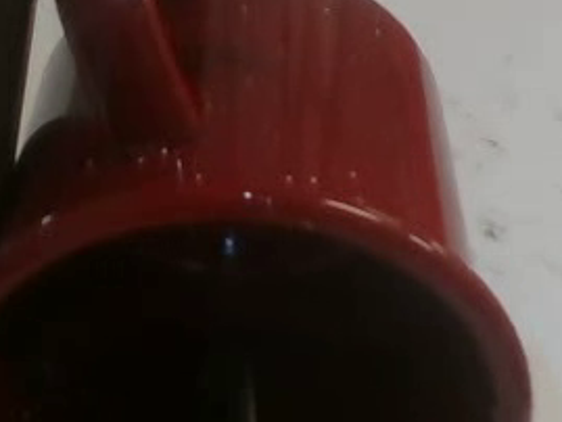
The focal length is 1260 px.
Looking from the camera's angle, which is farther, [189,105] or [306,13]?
[306,13]

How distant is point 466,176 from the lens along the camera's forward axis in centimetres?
40.4

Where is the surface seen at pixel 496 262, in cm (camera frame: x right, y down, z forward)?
(6.5, 1.5, 37.9)

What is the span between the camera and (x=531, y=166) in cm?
41.6

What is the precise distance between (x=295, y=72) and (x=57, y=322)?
0.243 ft

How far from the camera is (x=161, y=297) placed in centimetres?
25.7

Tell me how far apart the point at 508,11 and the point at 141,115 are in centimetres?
31.0

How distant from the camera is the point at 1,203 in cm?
22.4

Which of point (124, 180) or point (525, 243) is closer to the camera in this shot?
point (124, 180)

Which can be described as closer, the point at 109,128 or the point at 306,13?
the point at 109,128

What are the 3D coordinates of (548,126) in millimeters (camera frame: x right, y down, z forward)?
(92, -29, 433)

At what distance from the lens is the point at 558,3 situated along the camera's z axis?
1.609 ft

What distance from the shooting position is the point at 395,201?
0.635 feet

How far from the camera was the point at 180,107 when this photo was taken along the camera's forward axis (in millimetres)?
196

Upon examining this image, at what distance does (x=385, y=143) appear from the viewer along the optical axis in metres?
0.207

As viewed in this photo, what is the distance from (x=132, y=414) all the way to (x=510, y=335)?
0.088m

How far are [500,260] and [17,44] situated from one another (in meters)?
0.211

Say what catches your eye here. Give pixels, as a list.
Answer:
- red mug (268, 260)
